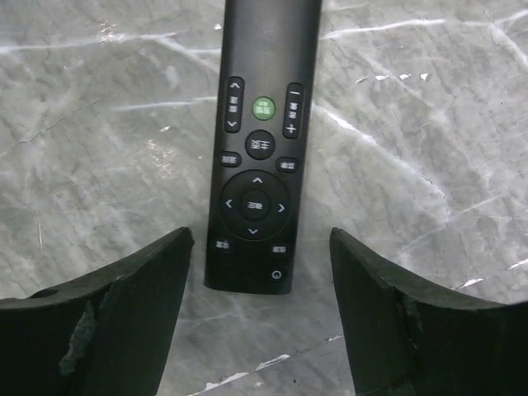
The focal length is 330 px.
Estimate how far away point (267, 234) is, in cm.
13.8
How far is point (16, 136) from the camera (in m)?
0.15
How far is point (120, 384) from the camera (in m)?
0.08
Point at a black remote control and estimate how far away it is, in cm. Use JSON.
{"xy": [270, 35], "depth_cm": 13.0}
